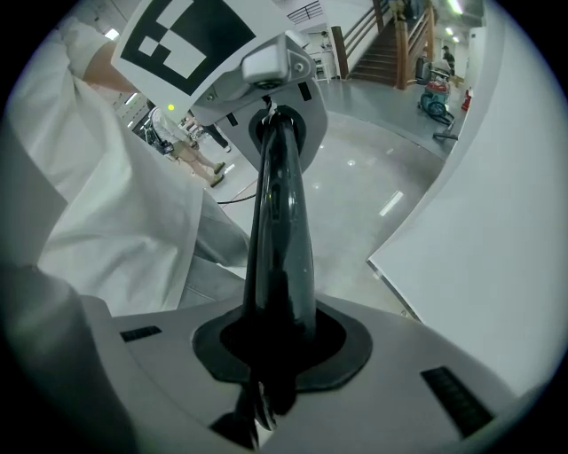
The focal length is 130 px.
Looking through the camera, pixel 255,141 is about 11.7 centimeters away.
The depth of pixel 242,189 exceeds that of pixel 396,172 by 55.9 centimeters.
As far as I can tell, pixel 356,135 is 128.8 centimeters from the camera.
Measured from the camera, the closer of pixel 361,268 and pixel 203,152 is pixel 361,268.
The camera sees pixel 366,177 at a depth of 112.0 centimeters.
